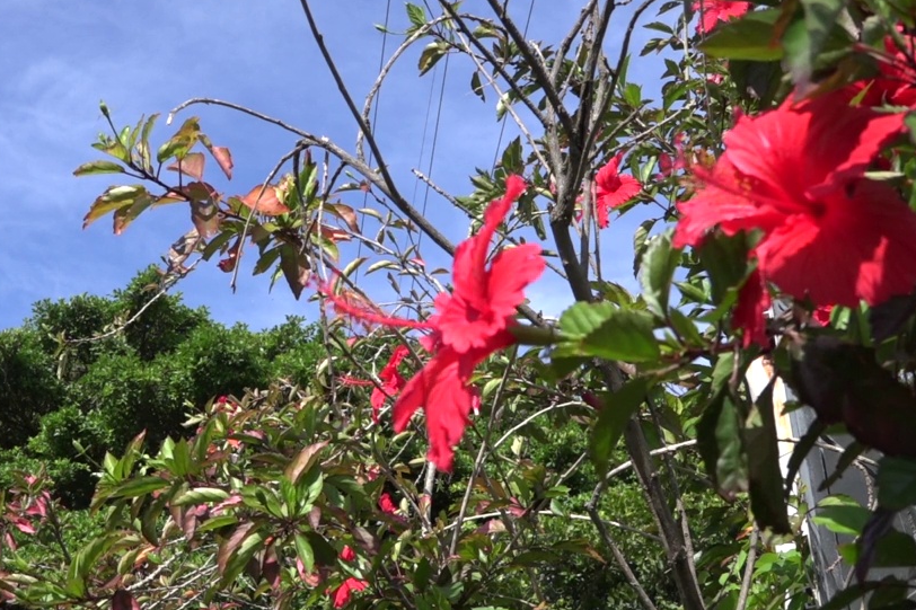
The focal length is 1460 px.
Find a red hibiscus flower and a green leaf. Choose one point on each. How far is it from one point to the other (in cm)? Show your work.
Red hibiscus flower: at (460, 329), depth ≈ 60.5 cm
Green leaf: at (765, 465), depth ≈ 56.5 cm
Offset across the image ≈ 12.8 cm
Depth offset = 60.5 − 56.5 = 4.0 cm
Total distance = √(offset across the image² + depth offset²) = √(12.8² + 4.0²) = 13.4 cm
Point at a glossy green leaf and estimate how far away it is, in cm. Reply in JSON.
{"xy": [820, 11], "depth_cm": 49.5}
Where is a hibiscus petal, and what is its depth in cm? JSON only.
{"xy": [850, 248], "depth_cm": 53.2}
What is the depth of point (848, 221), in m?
0.535
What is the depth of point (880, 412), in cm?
53.0
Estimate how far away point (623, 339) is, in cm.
56.9
